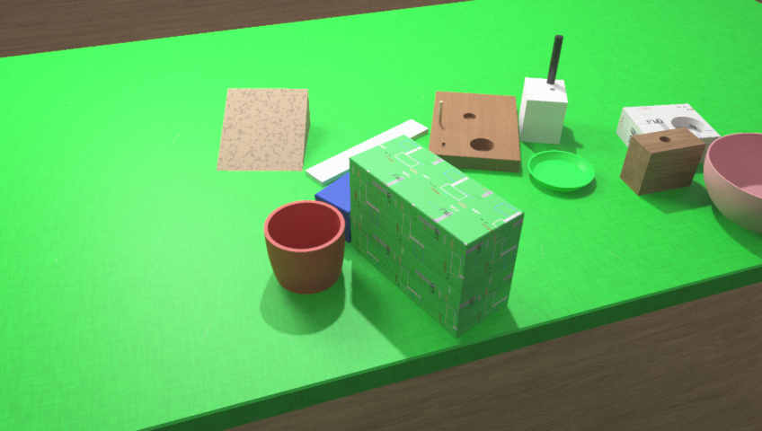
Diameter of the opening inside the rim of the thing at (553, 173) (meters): 0.075
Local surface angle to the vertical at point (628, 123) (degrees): 1
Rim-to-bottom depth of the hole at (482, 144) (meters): 0.014
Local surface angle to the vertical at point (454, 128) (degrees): 90
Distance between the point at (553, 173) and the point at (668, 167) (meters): 0.128
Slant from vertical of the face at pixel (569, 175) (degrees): 90
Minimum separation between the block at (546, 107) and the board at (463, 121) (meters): 0.005
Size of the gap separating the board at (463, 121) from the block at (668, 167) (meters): 0.121
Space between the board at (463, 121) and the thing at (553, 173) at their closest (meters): 0.009
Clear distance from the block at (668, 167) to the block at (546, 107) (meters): 0.094
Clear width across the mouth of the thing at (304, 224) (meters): 0.070
